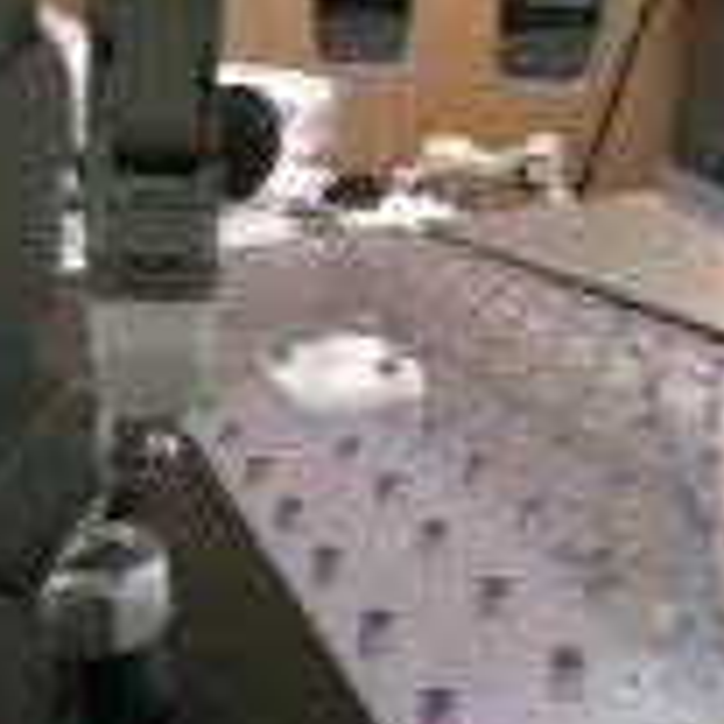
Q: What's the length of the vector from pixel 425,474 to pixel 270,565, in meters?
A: 0.066 m
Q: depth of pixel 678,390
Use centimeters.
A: 28.0 cm
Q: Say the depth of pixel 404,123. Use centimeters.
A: 288.6 cm
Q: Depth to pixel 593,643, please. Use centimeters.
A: 16.9 cm
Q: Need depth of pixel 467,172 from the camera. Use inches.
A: 110.9 in
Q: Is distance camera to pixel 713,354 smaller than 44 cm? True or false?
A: true
